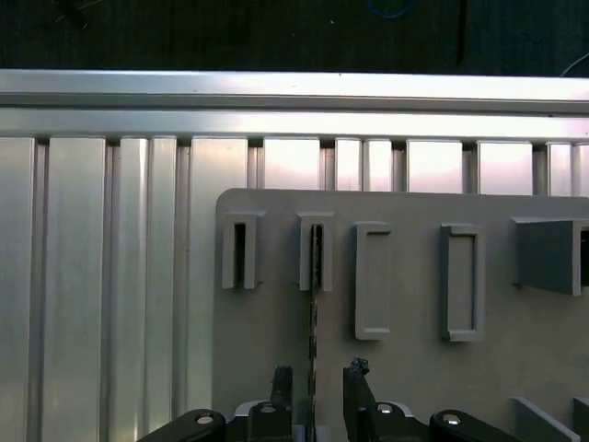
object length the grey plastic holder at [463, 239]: 2.3 inches
